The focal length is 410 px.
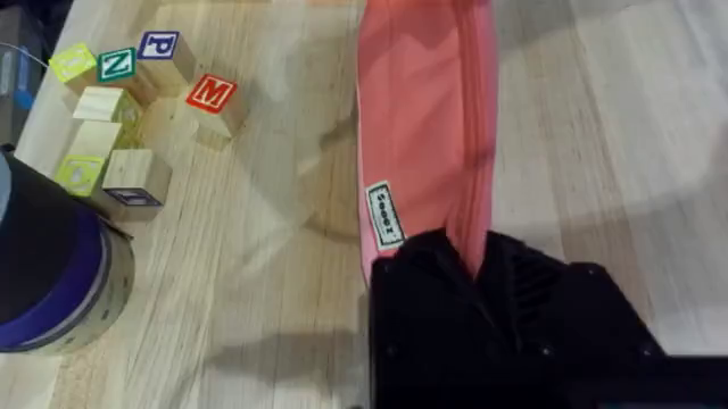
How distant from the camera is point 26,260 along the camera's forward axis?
20.7 centimetres

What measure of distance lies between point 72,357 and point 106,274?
0.059 meters

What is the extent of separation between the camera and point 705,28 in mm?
335

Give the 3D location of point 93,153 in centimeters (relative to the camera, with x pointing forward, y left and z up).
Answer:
(28.6, 18.5, 3.8)

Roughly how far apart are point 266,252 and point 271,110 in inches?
4.62

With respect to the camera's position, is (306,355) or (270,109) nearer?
(306,355)

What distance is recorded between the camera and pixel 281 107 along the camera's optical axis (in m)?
0.329

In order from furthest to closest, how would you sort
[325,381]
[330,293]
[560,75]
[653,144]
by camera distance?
[560,75] → [653,144] → [330,293] → [325,381]

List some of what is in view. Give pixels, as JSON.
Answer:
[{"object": "bag", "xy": [415, 125]}, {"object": "purple band", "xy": [76, 280]}]

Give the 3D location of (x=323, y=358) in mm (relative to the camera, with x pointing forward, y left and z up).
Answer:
(252, 22, -91)

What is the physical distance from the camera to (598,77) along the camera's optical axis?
1.055ft

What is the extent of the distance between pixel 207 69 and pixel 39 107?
14.2 centimetres

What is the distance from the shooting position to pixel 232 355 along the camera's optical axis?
0.839ft

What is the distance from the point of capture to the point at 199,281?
27.6 cm

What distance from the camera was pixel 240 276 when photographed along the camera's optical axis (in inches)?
10.83

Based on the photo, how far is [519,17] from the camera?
35.1 cm

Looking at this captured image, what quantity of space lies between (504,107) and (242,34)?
23.0 centimetres

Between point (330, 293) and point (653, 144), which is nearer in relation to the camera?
point (330, 293)
